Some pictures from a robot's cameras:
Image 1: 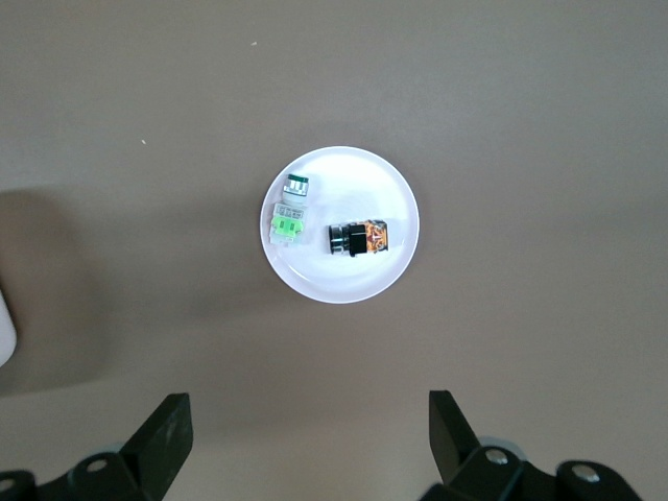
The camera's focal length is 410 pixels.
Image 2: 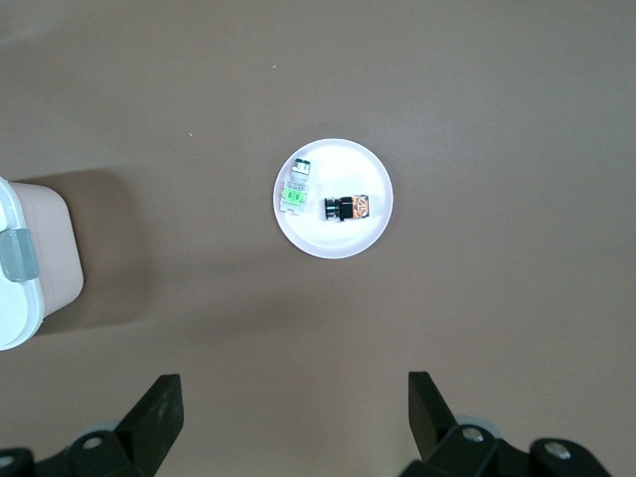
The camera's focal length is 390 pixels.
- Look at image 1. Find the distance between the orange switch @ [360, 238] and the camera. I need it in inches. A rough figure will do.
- 18 inches
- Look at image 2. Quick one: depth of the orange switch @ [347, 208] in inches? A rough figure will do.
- 23 inches
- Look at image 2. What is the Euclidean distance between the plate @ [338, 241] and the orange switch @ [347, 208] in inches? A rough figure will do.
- 2 inches
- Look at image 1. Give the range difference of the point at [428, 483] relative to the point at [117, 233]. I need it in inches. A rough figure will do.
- 3 inches
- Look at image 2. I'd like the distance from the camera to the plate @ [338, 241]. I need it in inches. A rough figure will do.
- 24 inches
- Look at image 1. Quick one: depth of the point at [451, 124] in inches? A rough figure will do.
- 18 inches
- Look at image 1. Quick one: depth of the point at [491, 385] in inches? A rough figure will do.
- 21 inches
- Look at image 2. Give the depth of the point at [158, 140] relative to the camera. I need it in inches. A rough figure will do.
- 24 inches
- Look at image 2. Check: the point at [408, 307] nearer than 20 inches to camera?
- no
